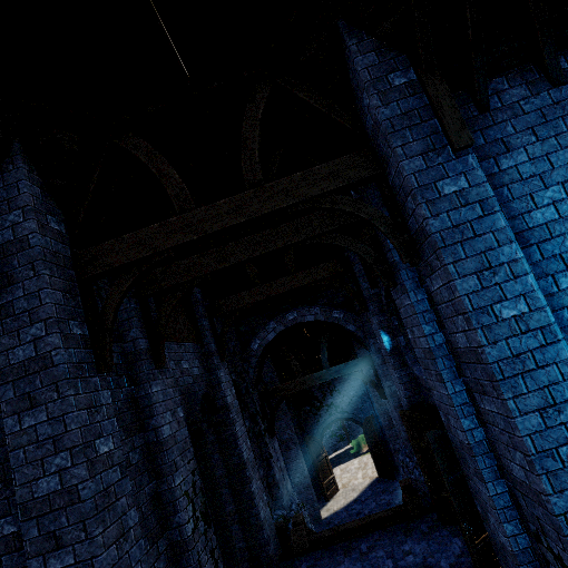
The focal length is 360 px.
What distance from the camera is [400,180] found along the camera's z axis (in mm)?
4293

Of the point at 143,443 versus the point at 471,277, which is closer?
the point at 471,277

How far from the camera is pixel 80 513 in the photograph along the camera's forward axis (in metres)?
3.79

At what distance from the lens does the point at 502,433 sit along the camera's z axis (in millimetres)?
3812

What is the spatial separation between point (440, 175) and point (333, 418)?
1897 centimetres

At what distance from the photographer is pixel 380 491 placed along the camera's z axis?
18.1 m

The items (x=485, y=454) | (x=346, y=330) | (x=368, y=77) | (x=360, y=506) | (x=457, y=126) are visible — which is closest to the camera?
(x=457, y=126)

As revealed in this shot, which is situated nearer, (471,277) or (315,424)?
(471,277)

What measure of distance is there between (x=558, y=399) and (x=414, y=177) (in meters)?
2.73

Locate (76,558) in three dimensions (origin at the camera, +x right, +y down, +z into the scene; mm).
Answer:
(-2149, 2853, 3712)

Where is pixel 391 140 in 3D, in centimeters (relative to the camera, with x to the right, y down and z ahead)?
(127, -168, 418)

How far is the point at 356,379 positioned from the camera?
21.1 m

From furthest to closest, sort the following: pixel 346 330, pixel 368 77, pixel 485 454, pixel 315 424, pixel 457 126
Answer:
pixel 315 424, pixel 346 330, pixel 485 454, pixel 368 77, pixel 457 126

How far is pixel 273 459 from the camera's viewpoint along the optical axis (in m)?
12.1

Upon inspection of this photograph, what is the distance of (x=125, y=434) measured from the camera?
5266mm

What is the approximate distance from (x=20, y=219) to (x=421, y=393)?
872cm

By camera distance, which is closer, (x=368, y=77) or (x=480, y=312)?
(x=480, y=312)

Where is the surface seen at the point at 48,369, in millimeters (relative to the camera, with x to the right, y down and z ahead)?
(-2684, 979, 4132)

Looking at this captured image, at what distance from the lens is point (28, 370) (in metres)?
4.16

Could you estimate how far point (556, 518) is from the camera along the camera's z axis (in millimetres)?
3280

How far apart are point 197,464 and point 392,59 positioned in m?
7.61

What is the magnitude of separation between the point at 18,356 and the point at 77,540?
2.11 metres

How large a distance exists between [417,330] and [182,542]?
4909 millimetres
